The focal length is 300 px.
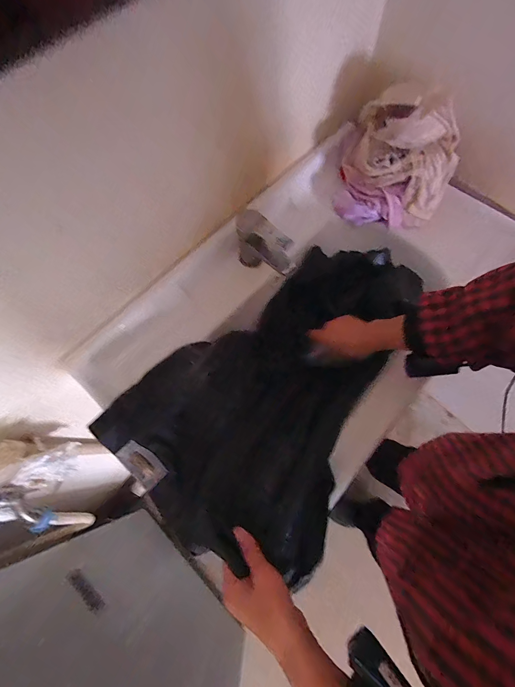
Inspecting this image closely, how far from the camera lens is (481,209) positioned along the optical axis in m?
0.588

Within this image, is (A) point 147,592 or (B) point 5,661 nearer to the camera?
(B) point 5,661

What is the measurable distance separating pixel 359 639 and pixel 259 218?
1.787ft

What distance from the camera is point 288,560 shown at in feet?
1.152

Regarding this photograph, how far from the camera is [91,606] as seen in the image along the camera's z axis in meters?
0.548

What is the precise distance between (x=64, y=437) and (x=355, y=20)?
899mm

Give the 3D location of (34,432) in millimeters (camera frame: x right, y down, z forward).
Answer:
(-383, 153, 509)

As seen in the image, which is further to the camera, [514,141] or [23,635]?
[514,141]

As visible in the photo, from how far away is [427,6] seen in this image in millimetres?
490

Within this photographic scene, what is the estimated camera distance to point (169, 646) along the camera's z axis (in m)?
0.612

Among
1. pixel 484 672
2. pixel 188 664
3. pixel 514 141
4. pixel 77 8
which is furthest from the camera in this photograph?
pixel 188 664

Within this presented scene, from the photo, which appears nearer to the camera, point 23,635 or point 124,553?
point 23,635

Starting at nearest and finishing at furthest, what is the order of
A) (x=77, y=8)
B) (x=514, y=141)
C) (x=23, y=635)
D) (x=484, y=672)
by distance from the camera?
(x=484, y=672), (x=77, y=8), (x=23, y=635), (x=514, y=141)

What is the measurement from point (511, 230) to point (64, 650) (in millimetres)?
1059

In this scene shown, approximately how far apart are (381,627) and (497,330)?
2.900 ft

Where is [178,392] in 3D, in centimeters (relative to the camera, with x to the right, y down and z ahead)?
(-12.5, 7.9, 47.2)

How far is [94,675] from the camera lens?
1.527 feet

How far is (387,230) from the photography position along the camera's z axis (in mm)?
617

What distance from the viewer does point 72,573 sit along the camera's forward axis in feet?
1.854

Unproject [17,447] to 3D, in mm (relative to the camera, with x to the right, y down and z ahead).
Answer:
(-373, 161, 461)

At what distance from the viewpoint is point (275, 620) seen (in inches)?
11.44

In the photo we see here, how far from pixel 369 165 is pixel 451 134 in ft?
0.466

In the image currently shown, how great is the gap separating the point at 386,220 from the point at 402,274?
0.124 metres
